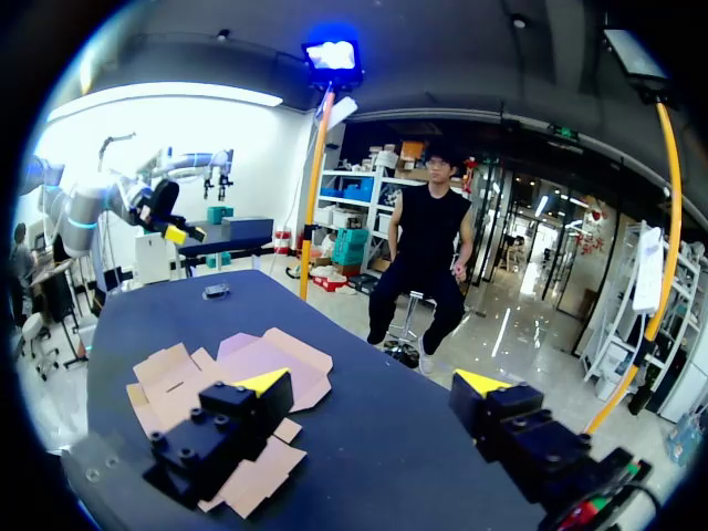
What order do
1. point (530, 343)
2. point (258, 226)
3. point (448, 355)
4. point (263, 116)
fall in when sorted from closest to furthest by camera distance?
point (258, 226)
point (448, 355)
point (530, 343)
point (263, 116)

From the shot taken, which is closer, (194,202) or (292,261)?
(194,202)

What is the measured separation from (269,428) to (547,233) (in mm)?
5347

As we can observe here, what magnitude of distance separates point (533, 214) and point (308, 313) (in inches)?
198.01

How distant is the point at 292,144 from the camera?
3.038 metres

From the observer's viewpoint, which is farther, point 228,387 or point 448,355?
point 448,355

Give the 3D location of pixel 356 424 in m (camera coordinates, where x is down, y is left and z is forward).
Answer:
(0.234, 0.023, 0.338)

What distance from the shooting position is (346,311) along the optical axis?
7.538 feet

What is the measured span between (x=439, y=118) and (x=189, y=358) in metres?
3.500

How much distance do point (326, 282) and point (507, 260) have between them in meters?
4.214

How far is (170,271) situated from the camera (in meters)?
2.155

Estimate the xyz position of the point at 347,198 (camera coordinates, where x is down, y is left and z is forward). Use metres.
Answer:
(-1.224, 0.321, 3.139)

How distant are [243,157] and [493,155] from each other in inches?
146.23

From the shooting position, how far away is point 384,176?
2.668 meters

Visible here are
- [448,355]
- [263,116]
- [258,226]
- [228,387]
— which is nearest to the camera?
[228,387]

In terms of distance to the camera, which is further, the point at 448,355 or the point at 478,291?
the point at 478,291

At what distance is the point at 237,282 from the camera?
0.756 m

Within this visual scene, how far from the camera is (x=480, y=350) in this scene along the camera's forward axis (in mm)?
2014

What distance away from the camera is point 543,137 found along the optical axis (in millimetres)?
1937

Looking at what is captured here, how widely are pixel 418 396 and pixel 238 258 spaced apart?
3400mm

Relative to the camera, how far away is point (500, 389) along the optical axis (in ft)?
0.273

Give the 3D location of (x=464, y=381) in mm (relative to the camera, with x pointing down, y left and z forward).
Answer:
(49, -48, 104)

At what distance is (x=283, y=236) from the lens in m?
3.583
